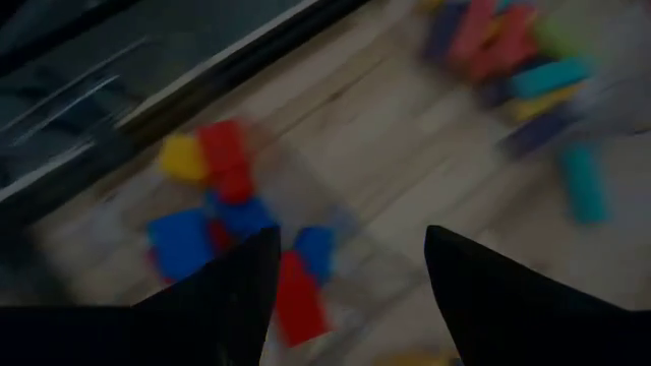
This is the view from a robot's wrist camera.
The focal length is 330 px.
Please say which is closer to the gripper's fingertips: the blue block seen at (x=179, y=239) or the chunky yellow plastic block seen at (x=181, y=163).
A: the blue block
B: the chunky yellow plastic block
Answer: A: the blue block
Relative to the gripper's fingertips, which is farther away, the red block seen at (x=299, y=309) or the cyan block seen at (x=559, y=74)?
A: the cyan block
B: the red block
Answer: A: the cyan block
